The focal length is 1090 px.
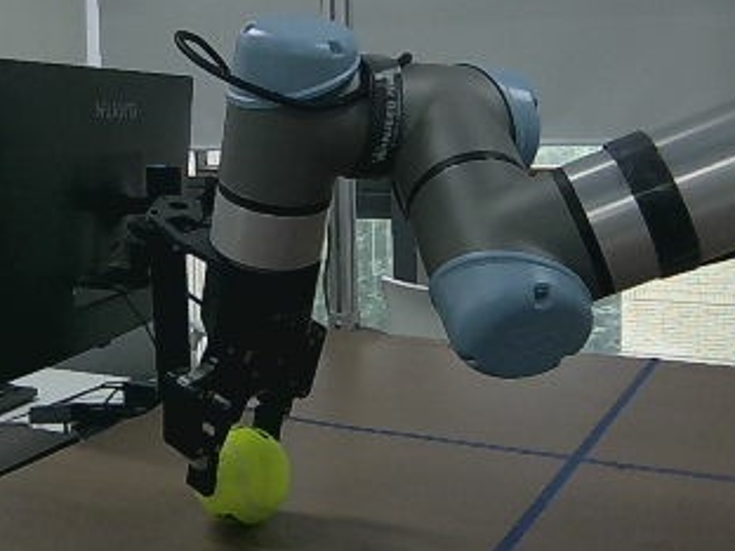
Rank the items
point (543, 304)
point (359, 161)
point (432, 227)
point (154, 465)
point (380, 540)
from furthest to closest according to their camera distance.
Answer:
point (154, 465)
point (380, 540)
point (359, 161)
point (432, 227)
point (543, 304)

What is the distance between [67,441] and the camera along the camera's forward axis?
1.095m

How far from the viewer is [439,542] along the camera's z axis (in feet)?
2.512

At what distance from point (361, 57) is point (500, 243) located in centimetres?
15.5

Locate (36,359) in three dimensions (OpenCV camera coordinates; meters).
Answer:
(-0.337, 0.087, 1.100)

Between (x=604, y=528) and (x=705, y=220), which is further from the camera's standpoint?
(x=604, y=528)

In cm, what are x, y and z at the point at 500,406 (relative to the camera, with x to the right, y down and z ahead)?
(12.7, 12.5, 109.8)

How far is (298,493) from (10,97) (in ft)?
1.528

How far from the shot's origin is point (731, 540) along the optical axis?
0.782 m

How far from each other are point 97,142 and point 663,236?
30.31 inches

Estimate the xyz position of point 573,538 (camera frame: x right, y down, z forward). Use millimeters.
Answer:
(137, 176, 781)

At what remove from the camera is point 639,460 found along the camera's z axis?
3.101ft

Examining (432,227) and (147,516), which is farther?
(147,516)

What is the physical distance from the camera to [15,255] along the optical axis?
1040 mm

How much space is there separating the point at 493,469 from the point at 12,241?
49.4 cm

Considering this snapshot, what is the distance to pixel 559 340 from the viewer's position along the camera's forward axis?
578 millimetres

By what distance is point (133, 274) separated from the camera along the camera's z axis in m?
1.288

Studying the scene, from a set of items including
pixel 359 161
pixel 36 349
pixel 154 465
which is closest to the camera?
pixel 359 161

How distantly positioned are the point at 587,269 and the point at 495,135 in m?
0.106

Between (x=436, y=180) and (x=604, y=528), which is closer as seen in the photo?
(x=436, y=180)

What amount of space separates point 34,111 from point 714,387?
74.2cm

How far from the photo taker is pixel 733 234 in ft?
1.867

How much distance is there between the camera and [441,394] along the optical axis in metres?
1.134
